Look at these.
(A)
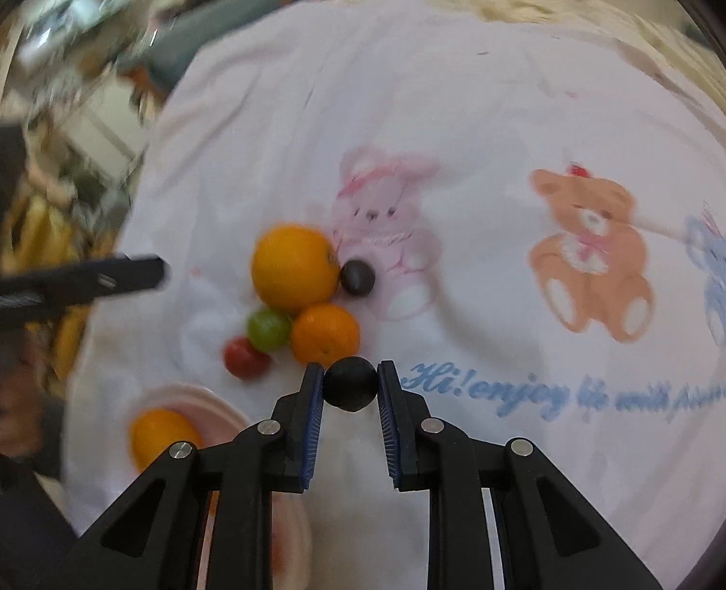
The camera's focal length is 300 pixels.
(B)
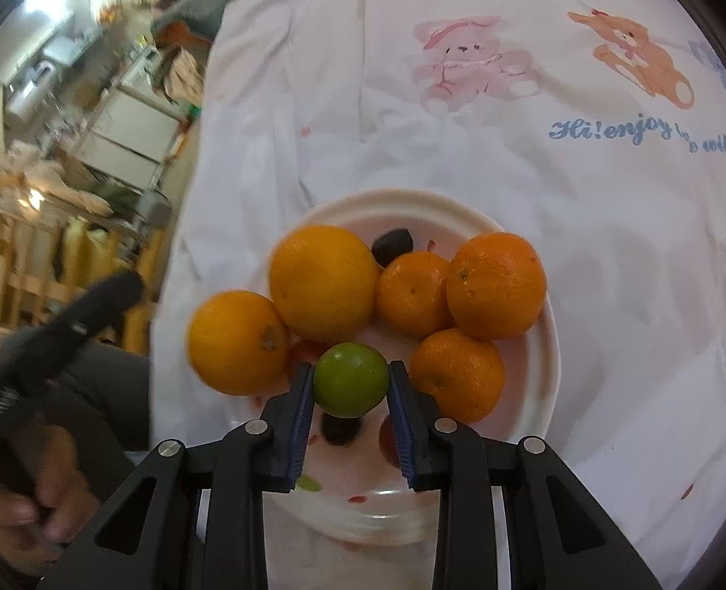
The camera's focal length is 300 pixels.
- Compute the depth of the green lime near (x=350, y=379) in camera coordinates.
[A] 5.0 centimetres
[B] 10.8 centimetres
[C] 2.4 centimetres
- B
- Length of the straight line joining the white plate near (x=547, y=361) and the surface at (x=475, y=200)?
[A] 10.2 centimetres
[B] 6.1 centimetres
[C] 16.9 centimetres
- A
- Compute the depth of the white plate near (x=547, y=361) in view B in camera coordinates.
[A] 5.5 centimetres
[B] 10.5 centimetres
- B
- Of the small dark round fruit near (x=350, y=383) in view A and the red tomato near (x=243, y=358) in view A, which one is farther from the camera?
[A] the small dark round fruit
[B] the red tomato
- B
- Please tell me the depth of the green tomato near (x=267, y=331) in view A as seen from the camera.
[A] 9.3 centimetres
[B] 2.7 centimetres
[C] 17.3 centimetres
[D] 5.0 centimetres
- C
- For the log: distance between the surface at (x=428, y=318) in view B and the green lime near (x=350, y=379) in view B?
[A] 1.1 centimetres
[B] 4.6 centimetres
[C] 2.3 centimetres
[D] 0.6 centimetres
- B
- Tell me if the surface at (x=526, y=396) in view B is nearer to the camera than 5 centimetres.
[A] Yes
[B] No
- B
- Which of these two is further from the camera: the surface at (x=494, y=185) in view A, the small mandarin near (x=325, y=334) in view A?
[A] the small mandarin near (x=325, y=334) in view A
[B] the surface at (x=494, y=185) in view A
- B
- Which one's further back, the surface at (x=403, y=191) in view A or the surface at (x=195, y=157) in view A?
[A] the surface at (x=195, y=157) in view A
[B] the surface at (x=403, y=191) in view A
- A
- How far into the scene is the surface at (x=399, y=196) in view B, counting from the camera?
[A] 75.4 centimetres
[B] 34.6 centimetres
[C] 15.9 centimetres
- C
